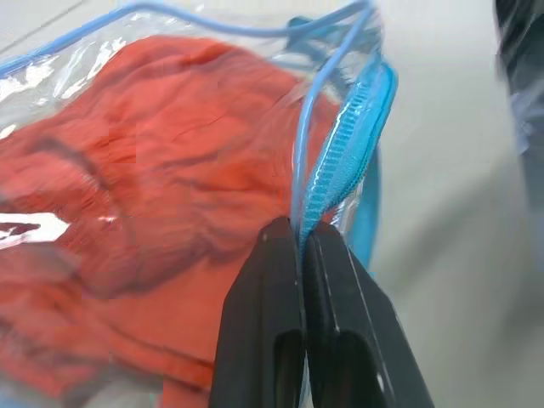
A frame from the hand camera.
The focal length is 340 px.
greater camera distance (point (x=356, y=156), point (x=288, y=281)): point (x=356, y=156)
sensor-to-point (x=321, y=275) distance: 6.7 centimeters
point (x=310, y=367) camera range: 6.5 centimeters
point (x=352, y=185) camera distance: 9.5 centimeters
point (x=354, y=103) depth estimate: 10.6 centimeters
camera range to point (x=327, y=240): 7.5 centimeters
